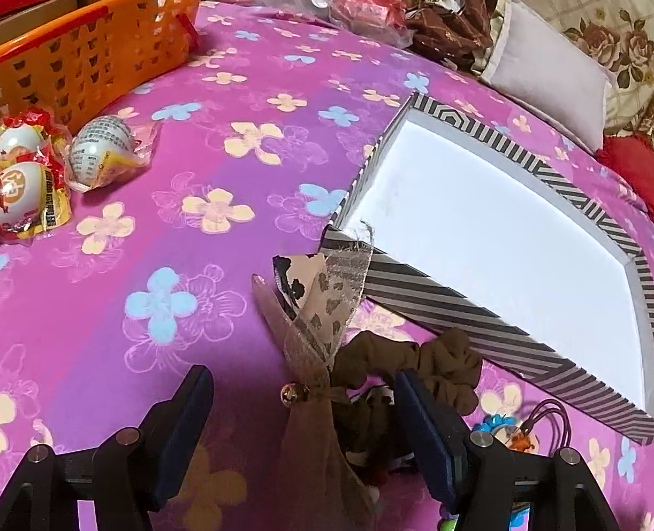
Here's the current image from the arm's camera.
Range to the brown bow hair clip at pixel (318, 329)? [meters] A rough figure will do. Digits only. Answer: 0.13
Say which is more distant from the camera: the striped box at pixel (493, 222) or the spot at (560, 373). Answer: striped box at pixel (493, 222)
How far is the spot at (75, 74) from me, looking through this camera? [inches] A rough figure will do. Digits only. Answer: 7
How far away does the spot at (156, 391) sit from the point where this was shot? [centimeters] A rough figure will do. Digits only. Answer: 12
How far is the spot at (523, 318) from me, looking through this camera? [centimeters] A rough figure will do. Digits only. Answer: 19
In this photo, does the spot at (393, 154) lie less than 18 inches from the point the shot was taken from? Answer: yes
